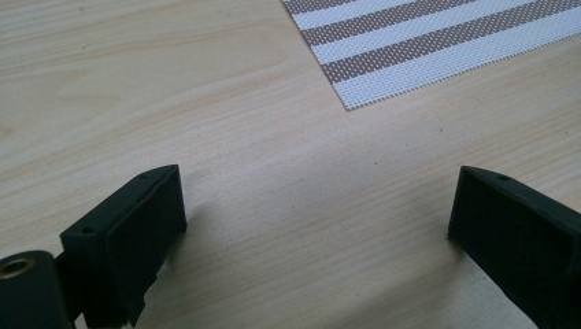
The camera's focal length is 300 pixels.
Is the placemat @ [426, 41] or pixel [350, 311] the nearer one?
Pixel [350, 311].

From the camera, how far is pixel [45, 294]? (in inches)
Approximately 1.9 in.

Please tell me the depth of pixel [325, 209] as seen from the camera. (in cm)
Approximately 10.1 cm.

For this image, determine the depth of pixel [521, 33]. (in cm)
Approximately 13.8 cm.

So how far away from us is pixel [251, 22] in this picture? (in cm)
Approximately 14.4 cm.

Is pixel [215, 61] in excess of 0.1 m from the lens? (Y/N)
Y.

